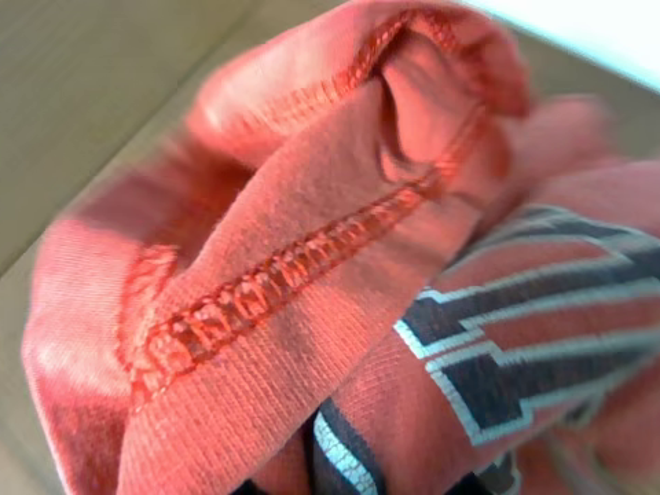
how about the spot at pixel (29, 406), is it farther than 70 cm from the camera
nope
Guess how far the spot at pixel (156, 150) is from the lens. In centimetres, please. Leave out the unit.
42.2
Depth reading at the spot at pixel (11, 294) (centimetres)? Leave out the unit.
39.5
